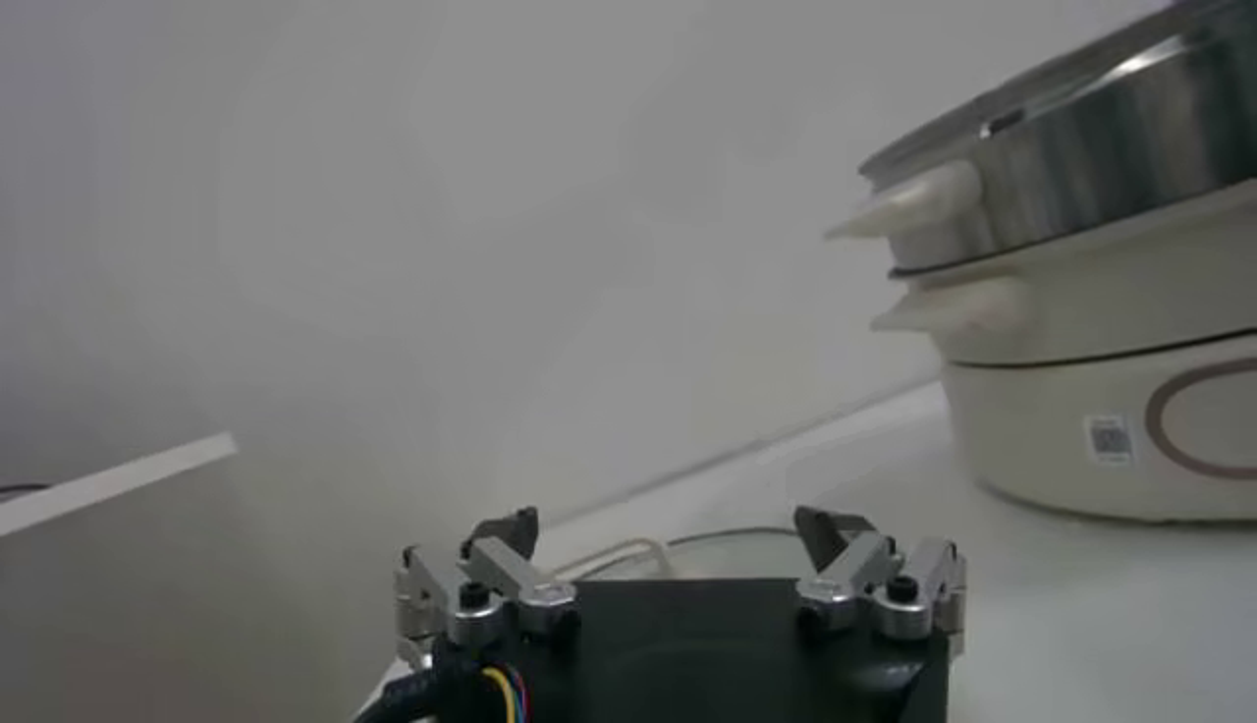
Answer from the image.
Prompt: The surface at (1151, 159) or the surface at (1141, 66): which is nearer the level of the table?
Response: The surface at (1151, 159).

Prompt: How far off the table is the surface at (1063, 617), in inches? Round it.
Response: Approximately 0 inches.

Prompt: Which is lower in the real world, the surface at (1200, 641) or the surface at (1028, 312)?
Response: The surface at (1200, 641).

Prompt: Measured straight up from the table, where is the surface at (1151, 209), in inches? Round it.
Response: Approximately 6 inches.

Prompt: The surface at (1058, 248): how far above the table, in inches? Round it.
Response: Approximately 6 inches.

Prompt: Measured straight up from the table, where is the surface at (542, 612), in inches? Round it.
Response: Approximately 5 inches.

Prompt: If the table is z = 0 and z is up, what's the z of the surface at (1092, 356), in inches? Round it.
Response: Approximately 4 inches.

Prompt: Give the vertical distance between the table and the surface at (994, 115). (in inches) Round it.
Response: Approximately 8 inches.

